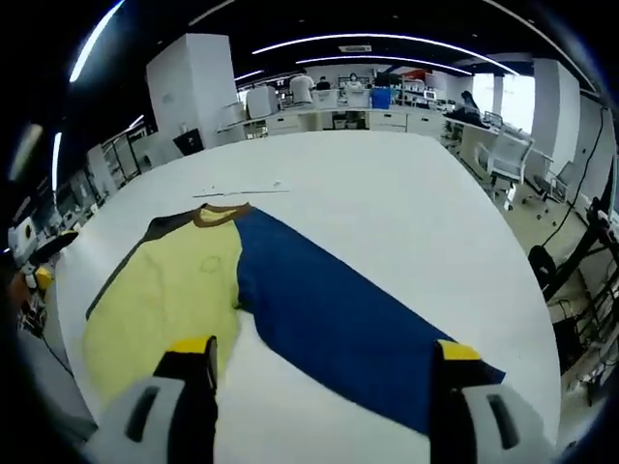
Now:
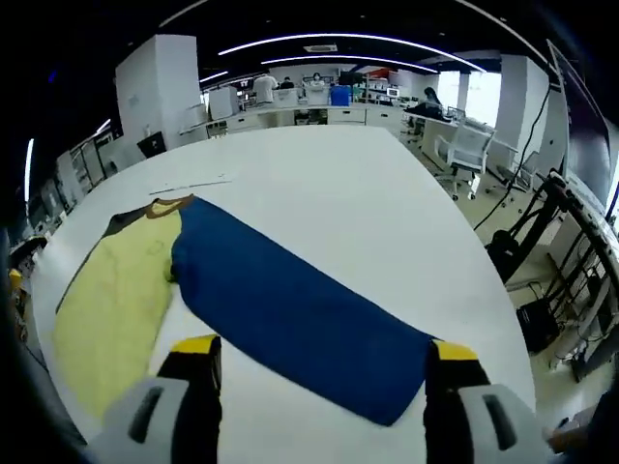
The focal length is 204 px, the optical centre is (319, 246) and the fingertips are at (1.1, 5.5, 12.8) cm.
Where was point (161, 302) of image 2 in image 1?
[228, 332]
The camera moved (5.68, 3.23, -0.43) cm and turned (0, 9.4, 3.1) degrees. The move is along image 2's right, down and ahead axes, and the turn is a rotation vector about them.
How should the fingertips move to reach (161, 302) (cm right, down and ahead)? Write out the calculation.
Same point in image 1: (228, 332)
Lens distortion: noticeable, but triangulation still works here
Without the rotation = (228, 332) rotated by (0, -9.4, -3.1) degrees = (190, 346)
Disparity in y = 346 − 302 = 44 px
Pixels from centre = 346 − 246 = 100 px
Depth = (focal length × move down − pixels from centre × move ahead) ÷ disparity = (204 × 3.23 − 100 × (-0.43)) ÷ 44 = (658.92 − (-43)) ÷ 44 = 701.92 ÷ 44 = 16.0 cm
Right of the camera ≈ -16.7 cm
Down from the camera ≈ 5.9 cm
Offset = (right, down, depth) − fingertips = (-16.7, 5.9, 16.0) − (1.1, 5.5, 12.8) = (-17.8, 0.4, 3.2) cm
If I closed now, would that point be between the fingertips? no
